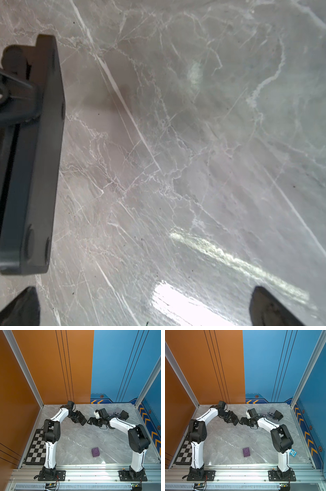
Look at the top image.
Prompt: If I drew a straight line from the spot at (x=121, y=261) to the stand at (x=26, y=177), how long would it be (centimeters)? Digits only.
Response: 15.1

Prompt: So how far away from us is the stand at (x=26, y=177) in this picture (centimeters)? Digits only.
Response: 9.4

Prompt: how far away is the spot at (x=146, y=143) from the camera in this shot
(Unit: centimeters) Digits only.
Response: 21.0

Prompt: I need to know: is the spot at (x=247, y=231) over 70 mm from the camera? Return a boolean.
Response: true

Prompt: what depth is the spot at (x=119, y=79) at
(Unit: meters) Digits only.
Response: 0.228

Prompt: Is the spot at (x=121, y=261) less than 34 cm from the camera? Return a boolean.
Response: true

